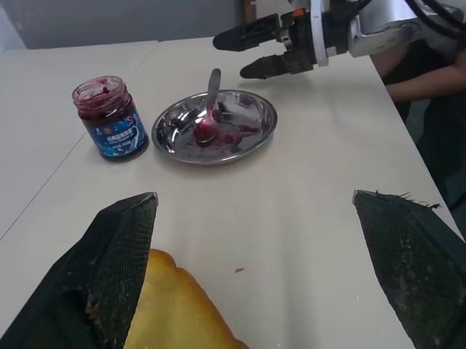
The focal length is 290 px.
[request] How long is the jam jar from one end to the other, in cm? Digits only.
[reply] 8.9
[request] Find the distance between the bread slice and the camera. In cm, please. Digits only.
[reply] 17.5
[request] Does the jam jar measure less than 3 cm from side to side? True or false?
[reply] false
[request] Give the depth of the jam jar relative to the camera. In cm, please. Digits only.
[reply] 27.9
